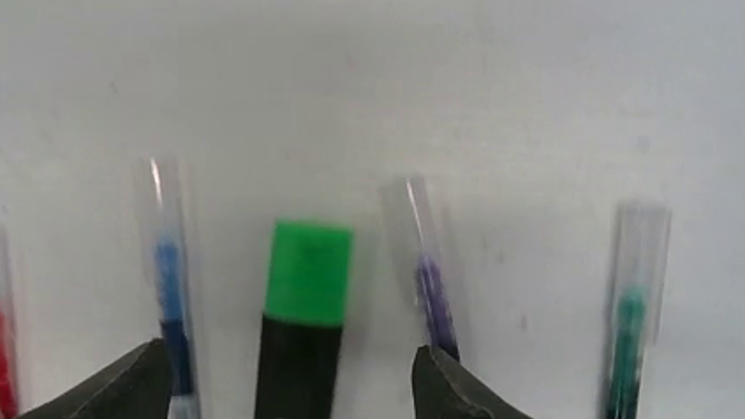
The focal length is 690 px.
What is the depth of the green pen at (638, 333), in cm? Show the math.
True size: about 1.5 cm
Endpoints: (611, 332), (656, 335)
Apparent size = sqrt((656 - 611)^2 + (335 - 332)^2) = 45 px
Distance from the camera = focal length * true size / apparent size = 690 * 1.5 / 45 = 23.0 cm
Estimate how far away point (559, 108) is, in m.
0.223
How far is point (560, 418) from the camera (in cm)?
23.2
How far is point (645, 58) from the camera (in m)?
0.217
